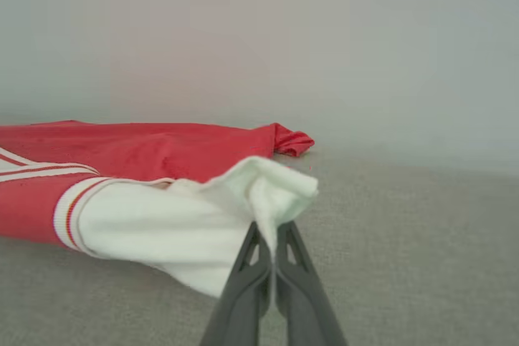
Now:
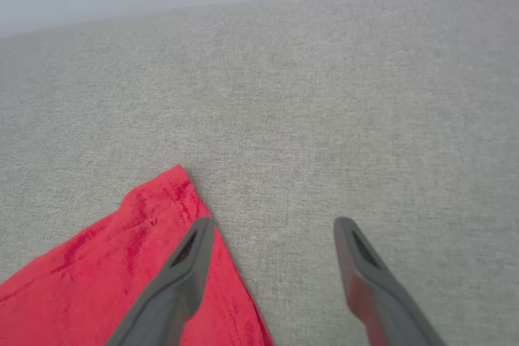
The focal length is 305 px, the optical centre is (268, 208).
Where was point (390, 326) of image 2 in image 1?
on the gripper
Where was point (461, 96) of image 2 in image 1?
[440, 317]
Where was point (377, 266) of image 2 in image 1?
on the gripper
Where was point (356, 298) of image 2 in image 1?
on the gripper
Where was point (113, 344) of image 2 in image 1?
on the gripper
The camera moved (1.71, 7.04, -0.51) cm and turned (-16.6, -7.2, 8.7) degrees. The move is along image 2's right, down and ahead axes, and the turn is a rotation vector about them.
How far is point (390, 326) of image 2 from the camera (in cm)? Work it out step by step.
Match in image 1: it moves with the camera, so can't triangulate
Depth ≈ 6.9 cm
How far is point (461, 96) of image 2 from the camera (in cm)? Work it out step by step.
Match in image 1: (440, 317)
Lens distortion: small
Corrected for the turn = (440, 317) rotated by (16.6, 7.2, -8.7) degrees = (493, 199)
Shift in y = 199 − 96 = 103 px
Pixels from centre = 199 − 208 = -9 px
Depth = (focal length × move down − pixels from centre × move ahead) ÷ shift = (305 × 7.04 − (-9) × (-0.51)) ÷ 103 = (2147.2 − 4.59) ÷ 103 = 2142.61 ÷ 103 = 20.8 cm
